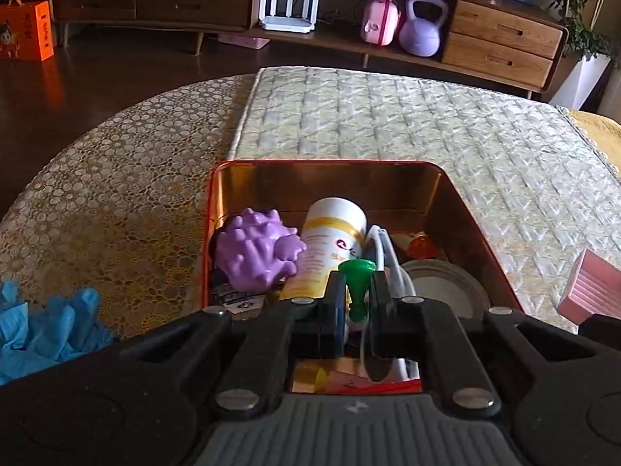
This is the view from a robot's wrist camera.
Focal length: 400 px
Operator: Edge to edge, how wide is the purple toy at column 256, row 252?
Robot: around 4.7 cm
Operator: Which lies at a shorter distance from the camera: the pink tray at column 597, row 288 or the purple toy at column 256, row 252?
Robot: the pink tray
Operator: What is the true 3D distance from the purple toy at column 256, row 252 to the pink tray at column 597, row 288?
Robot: around 17.9 cm
